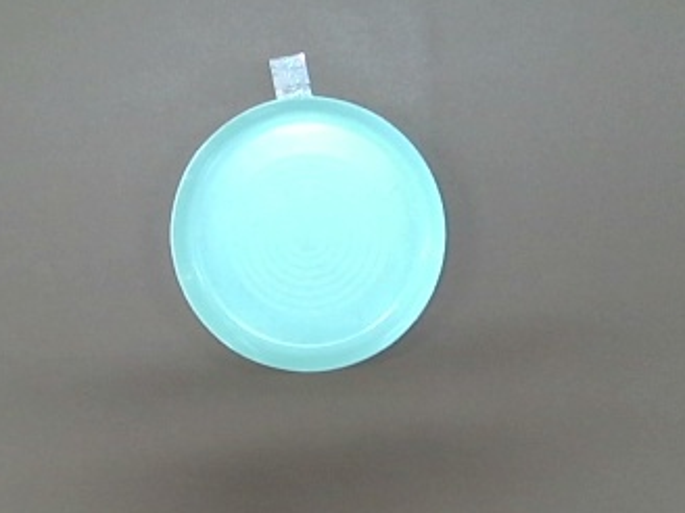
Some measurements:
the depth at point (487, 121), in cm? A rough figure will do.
55cm

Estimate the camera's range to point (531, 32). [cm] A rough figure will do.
55cm

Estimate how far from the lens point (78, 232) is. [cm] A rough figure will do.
55cm

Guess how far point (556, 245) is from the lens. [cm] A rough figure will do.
56cm

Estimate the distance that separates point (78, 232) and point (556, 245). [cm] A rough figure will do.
33cm

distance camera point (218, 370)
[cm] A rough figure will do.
56cm

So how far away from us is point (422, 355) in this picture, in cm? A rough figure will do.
57cm

